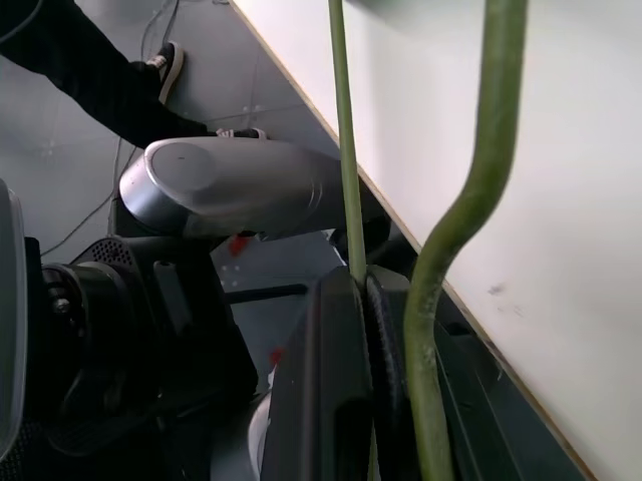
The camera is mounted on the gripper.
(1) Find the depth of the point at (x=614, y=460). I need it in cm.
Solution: 9.4 cm from the camera.
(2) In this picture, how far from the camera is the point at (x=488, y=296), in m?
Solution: Approximately 0.113 m.
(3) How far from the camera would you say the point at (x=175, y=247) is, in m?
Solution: 0.283 m or so.
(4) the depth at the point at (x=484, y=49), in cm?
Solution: I'd estimate 4.9 cm.
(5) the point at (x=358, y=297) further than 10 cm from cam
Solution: no
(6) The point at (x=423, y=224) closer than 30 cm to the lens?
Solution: yes
